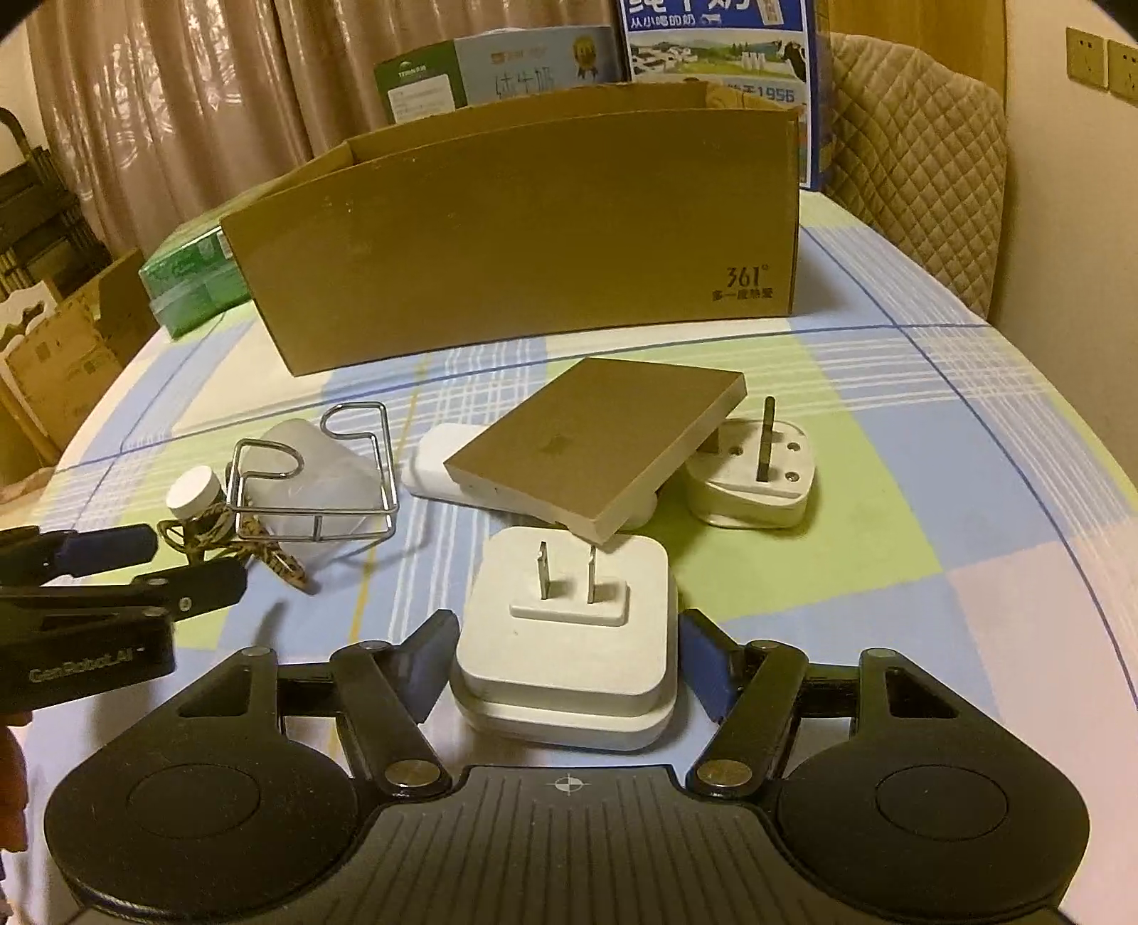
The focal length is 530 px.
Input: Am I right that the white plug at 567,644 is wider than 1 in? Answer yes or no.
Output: yes
